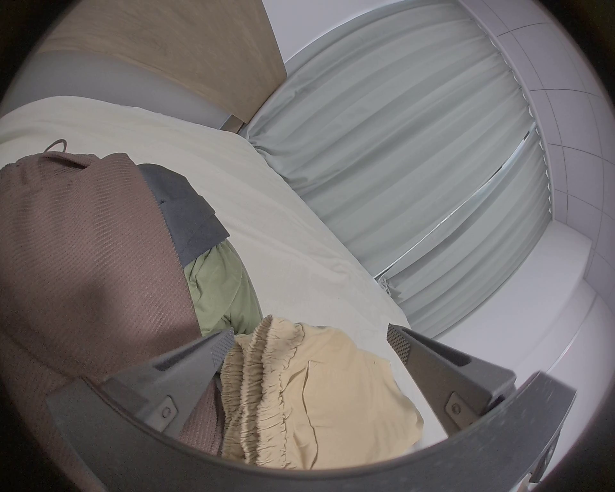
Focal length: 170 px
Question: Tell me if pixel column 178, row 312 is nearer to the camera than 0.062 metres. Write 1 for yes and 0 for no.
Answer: 0

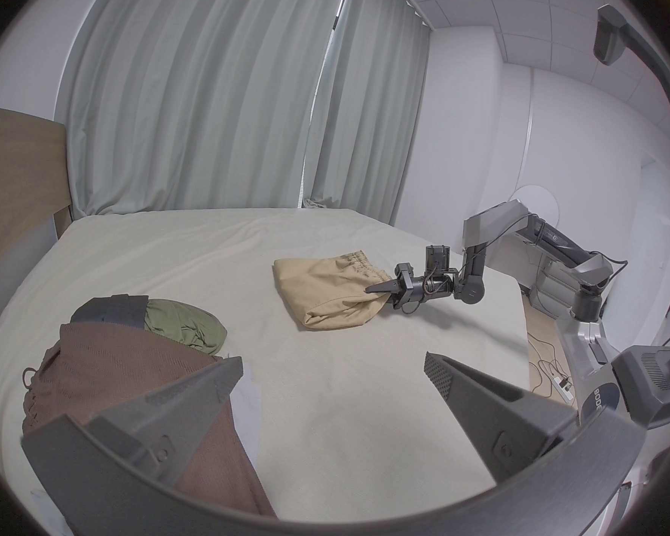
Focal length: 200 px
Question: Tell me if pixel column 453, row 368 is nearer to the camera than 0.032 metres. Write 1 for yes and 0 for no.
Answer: 0

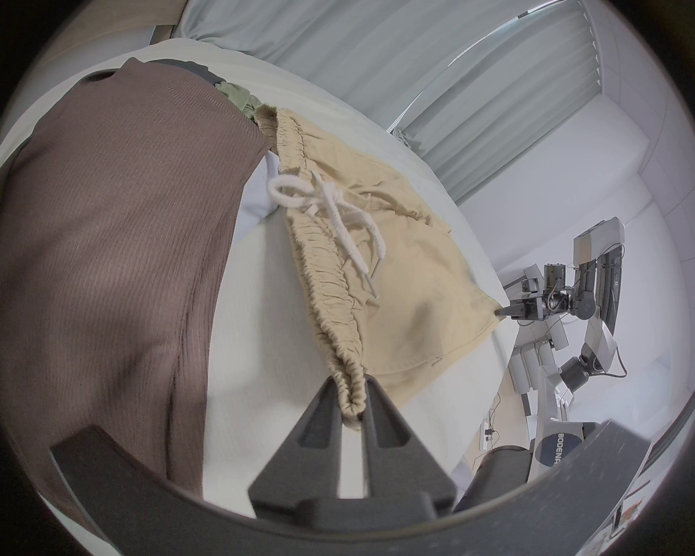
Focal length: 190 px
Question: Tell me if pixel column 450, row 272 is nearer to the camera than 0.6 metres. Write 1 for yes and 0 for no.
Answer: 1

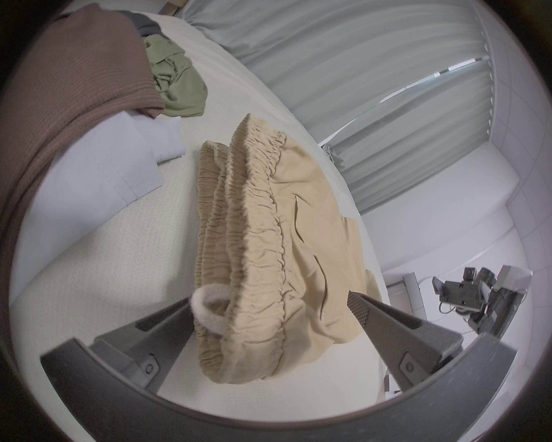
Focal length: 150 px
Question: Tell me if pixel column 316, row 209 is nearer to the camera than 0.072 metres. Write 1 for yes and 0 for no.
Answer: 0

